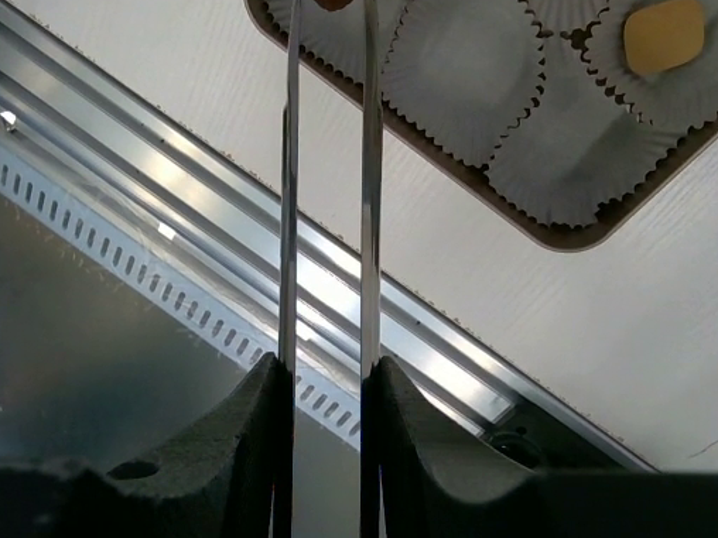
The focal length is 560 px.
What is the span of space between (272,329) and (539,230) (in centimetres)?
19.6

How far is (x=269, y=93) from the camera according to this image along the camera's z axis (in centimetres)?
30.4

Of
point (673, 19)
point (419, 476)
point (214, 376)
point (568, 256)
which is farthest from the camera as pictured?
point (214, 376)

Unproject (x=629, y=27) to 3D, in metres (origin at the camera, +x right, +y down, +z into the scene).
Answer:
(0.108, -0.096, 0.228)

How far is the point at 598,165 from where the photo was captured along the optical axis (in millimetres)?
245

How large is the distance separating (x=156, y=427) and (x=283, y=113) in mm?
298

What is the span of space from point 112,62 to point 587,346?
12.58 inches

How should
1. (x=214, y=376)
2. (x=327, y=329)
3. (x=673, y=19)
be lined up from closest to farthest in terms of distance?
(x=673, y=19), (x=327, y=329), (x=214, y=376)

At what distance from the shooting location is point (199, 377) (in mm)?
415

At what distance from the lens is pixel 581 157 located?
0.247m

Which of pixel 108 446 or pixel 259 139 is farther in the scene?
pixel 108 446

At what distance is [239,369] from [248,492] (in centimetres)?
33.6

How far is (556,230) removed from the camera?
25.3 cm

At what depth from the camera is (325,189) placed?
32.0 cm

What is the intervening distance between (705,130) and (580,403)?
6.82 inches

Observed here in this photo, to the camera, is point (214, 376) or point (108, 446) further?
point (108, 446)

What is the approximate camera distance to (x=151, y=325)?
0.406 m

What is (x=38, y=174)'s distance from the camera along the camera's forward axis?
0.377 m

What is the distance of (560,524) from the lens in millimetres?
31

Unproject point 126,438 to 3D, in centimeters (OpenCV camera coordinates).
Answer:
(-20.7, 15.1, 47.7)

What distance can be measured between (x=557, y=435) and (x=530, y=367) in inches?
1.89

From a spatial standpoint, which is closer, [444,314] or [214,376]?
[444,314]

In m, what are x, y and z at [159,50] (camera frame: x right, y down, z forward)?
(-0.113, -0.123, 0.312)
